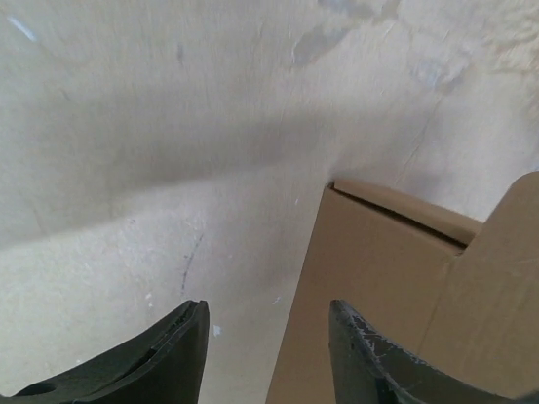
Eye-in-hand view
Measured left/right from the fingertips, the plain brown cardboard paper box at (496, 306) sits 78 mm to the right.
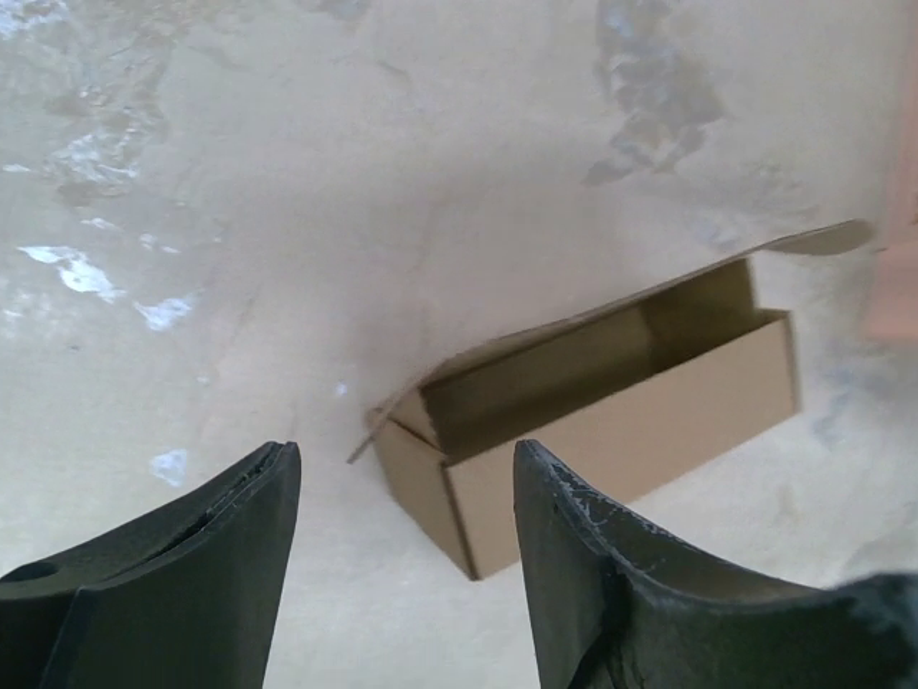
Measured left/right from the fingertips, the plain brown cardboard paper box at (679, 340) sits 142 mm to the right.
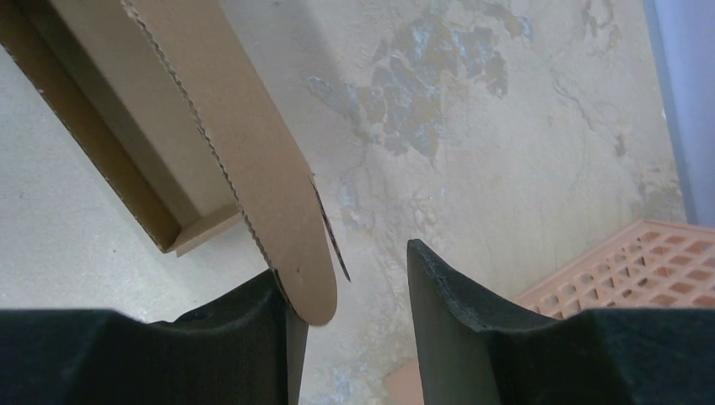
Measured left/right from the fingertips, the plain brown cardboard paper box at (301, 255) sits 16 mm to the left.
